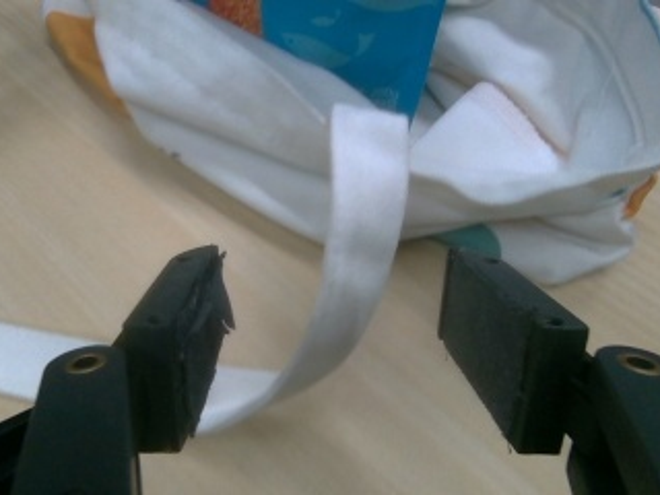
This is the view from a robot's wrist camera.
(1) I'm trying to tell which is farther from the camera, the strap seen at (359, 238) or the packet seen at (349, 36).
[A] the packet
[B] the strap
Solution: A
(2) I'd like the distance from the camera to point (155, 93).
[A] 0.184 m
[B] 0.092 m
Solution: A
(3) What's farther from the viewpoint: point (97, 166) or point (481, 471)?
[A] point (97, 166)
[B] point (481, 471)
Solution: A
(4) i need the depth for point (229, 370)
[A] 0.107 m
[B] 0.163 m
[C] 0.249 m
Solution: B
